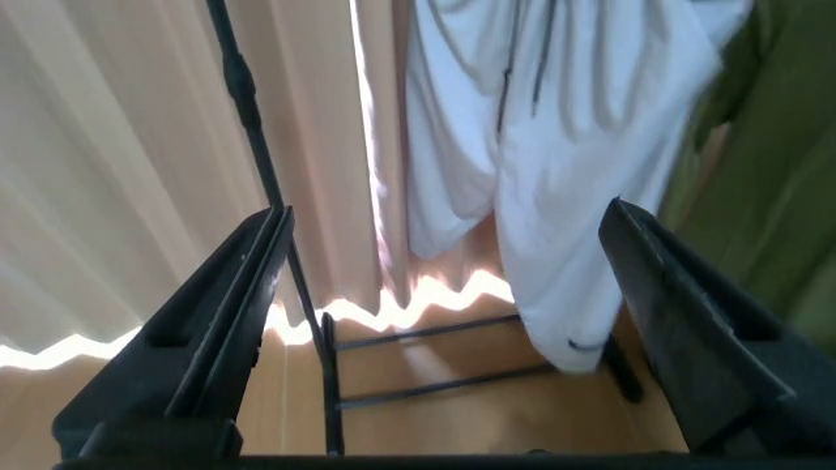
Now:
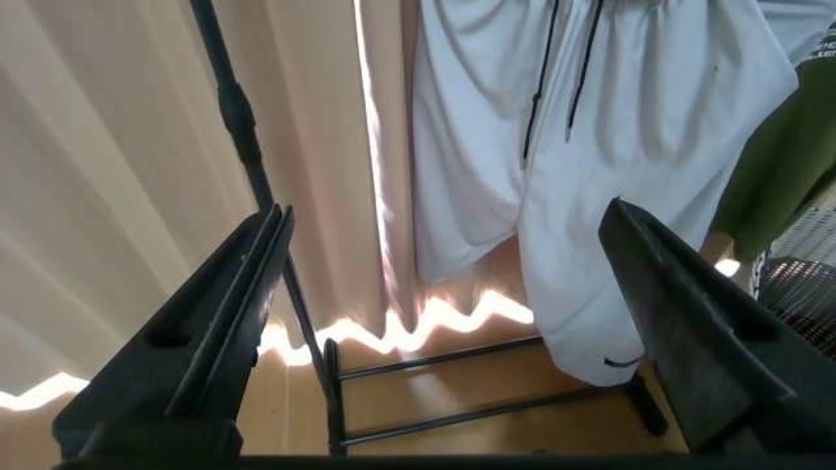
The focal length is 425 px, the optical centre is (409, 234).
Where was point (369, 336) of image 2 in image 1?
[364, 313]
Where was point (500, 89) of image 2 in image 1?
[479, 65]
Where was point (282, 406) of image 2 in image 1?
[282, 373]
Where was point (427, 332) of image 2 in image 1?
[421, 310]
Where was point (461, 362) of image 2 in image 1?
[451, 335]
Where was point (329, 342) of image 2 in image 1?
[326, 316]
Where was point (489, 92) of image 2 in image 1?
[468, 71]
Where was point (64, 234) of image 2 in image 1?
[85, 202]
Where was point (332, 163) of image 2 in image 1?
[329, 140]
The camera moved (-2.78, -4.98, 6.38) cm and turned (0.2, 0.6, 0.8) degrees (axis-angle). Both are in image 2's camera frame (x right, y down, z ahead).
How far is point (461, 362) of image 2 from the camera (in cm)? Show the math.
Same point in image 1: (451, 335)
Lens distortion: small
Corrected for the turn = (451, 335) rotated by (-0.2, -0.6, -0.8) degrees = (448, 336)
Disparity in y = 336 - 362 = -26 px
Pixels from centre = 336 - 234 = 102 px
Depth = (focal length · move down - pixels from centre · move ahead) / disparity = (425 · (-4.98) - 102 · 6.38) / (-26) = (-2116.5 - 650.76) / (-26) = -2767.26 / (-26) = 106.4 cm
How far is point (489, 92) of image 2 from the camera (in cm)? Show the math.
Same point in image 1: (468, 71)
Lens distortion: small
Corrected for the turn = (468, 71) rotated by (-0.2, -0.6, -0.8) degrees = (461, 72)
Disparity in x = 461 - 489 = -28 px
Pixels from centre = 461 - 409 = 52 px
Depth = (focal length · move right - pixels from centre · move ahead) / disparity = (425 · (-2.78) - 52 · 6.38) / (-28) = (-1181.5 - 331.76) / (-28) = -1513.26 / (-28) = 54.0 cm
